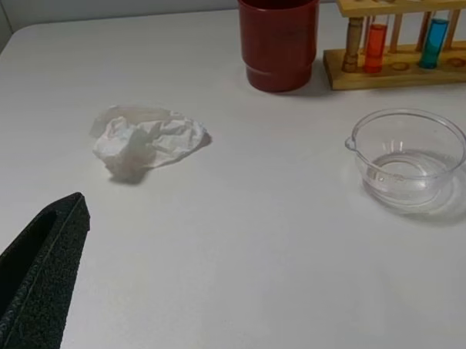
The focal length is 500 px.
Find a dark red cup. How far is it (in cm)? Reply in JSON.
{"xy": [272, 58], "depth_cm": 49.0}
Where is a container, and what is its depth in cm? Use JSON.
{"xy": [409, 145], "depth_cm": 44.3}
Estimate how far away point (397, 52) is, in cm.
52.7
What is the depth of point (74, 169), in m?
0.453
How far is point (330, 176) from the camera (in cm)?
42.2
